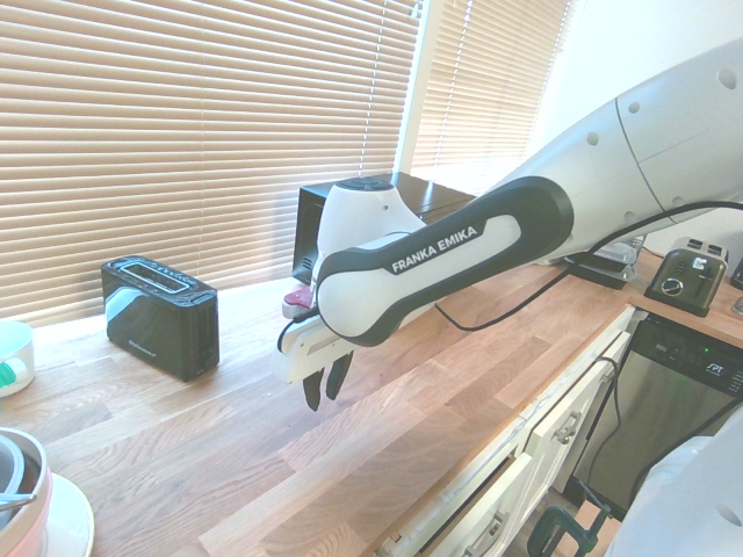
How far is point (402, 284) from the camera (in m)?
0.405
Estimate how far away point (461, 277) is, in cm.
37.8
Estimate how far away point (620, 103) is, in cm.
34.5
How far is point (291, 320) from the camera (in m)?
0.547
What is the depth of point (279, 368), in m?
0.571
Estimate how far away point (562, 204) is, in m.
0.336
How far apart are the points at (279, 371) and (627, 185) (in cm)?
42.2
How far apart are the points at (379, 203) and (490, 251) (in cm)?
18.0
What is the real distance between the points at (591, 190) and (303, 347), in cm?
35.9
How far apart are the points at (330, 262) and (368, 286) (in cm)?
5.4
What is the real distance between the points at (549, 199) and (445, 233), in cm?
8.2
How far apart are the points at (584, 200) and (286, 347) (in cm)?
36.5
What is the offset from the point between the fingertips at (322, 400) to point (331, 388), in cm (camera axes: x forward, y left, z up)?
0.4, -1.4, 1.8
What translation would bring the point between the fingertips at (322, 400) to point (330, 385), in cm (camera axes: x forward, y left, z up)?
0.4, -1.2, 2.2
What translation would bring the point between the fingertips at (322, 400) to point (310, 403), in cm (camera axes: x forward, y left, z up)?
-2.6, 1.4, 0.3
